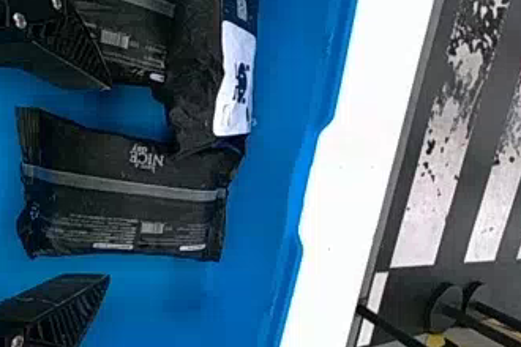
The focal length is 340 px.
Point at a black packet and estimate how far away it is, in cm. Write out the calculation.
Location: (119, 199)
Opposite edges: (23, 182), (226, 185)
Span in the image = sqrt((226 - 23)^2 + (185 - 182)^2) = 203 px
Actual span: about 12.4 cm
Depth = focal length * actual span / span in the image = 340 * 12.4 / 203 = 20.8 cm
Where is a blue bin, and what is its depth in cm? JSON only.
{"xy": [191, 317], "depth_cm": 28.3}
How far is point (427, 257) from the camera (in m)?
1.880
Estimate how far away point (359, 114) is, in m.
0.343
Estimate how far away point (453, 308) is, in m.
2.028
